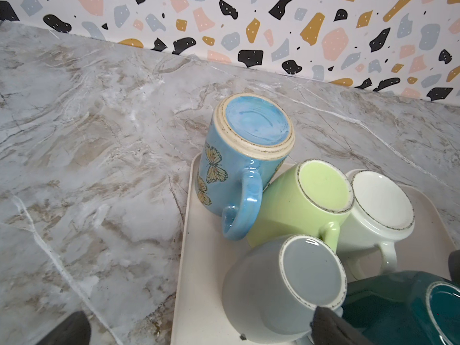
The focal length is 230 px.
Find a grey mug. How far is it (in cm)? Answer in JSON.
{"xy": [285, 290], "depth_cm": 15.2}
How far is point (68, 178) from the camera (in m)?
0.279
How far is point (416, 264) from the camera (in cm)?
30.3
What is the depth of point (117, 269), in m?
0.237
